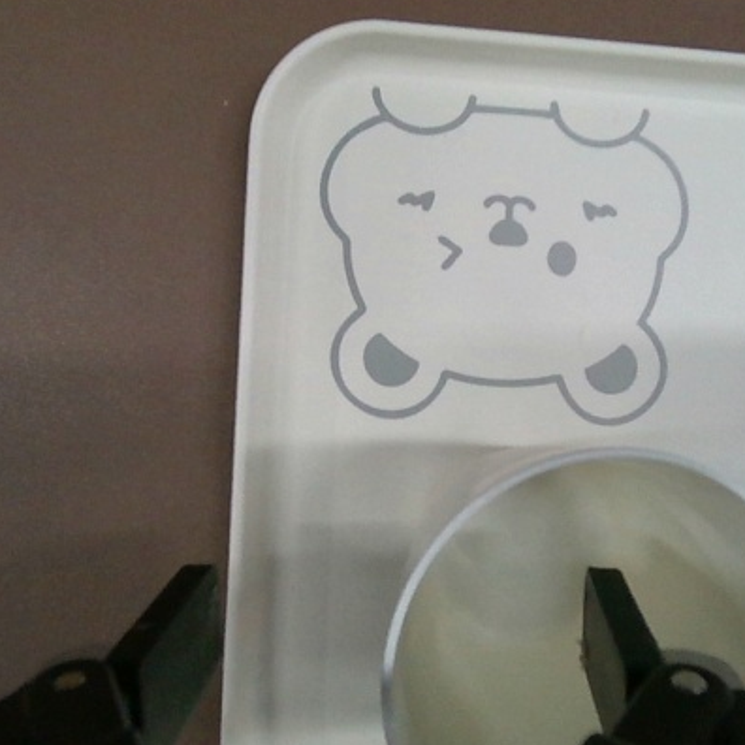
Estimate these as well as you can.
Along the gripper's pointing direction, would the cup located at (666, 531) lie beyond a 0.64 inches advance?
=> yep
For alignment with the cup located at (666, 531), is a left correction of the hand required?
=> nope
